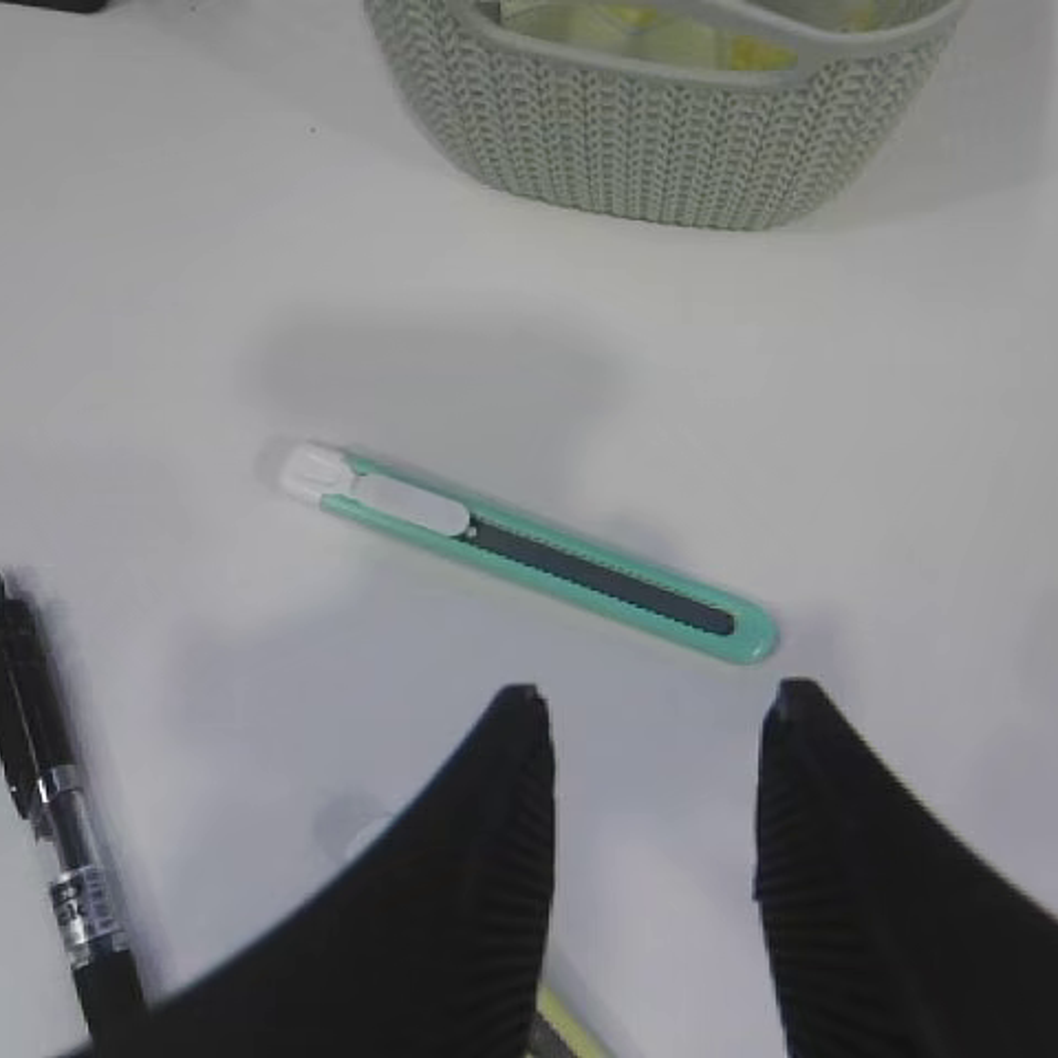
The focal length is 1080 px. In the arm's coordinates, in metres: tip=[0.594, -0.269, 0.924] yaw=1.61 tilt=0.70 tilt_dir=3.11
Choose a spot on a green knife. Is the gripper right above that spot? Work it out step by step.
Green knife: at (530, 554)
Spot straight below the gripper: (603, 756)
Offset right in the image ≈ -0.018 m
Offset up in the image ≈ 0.049 m
Image right, in the arm's axes = (cos(yaw), sin(yaw)) = (cos(1.61), sin(1.61)) = (-0.039, 0.999)
Image up, in the arm's axes = (-sin(yaw), cos(yaw)) = (-0.999, -0.039)
Move = offset right × image right + offset up × image up = -0.018 × (-0.039, 0.999) + 0.049 × (-0.999, -0.039) = (-0.048, -0.020) m
Goal = tip + move = (0.594, -0.269) + (-0.048, -0.020) = (0.546, -0.289) m
Distance to move = √((-0.048)² + (-0.020)²) = 0.052 m
Lined up (within 0.02 m)? 0.052 ≥ 0.02, so no
